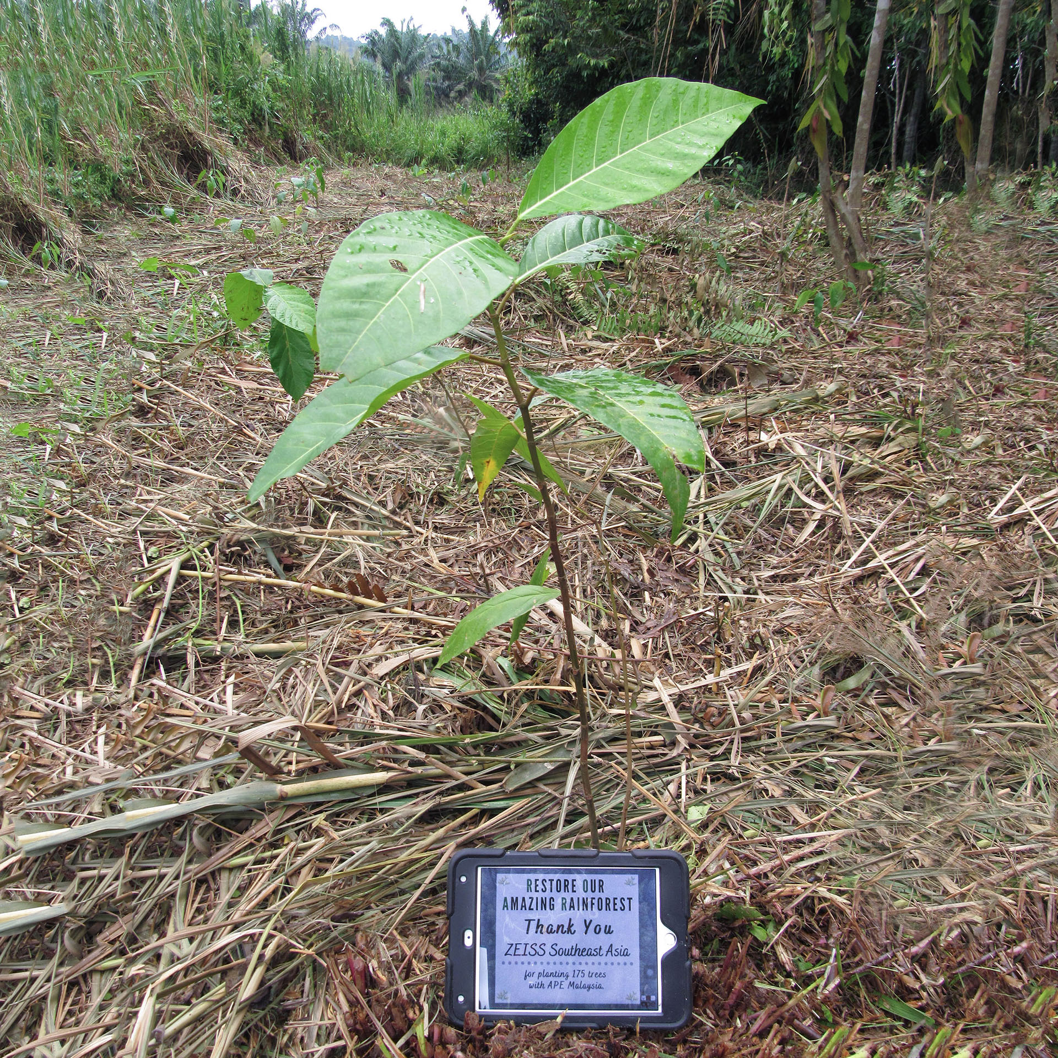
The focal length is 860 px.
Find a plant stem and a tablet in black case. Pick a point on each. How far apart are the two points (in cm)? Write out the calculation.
Plant stem: pixel (556, 566), depth ≈ 82.3 cm
Tablet in black case: pixel (569, 938), depth ≈ 85.5 cm
Gap in the image plane ≈ 37.1 cm
Depth gap = 85.5 − 82.3 = 3.2 cm
Distance = √(gap in the image plane² + depth gap²) = √(37.1² + 3.2²) = 37.2 cm
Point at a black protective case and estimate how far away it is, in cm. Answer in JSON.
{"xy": [571, 857], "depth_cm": 86.1}
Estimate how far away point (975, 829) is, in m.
1.011
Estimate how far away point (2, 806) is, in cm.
102.2
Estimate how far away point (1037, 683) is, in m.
1.161
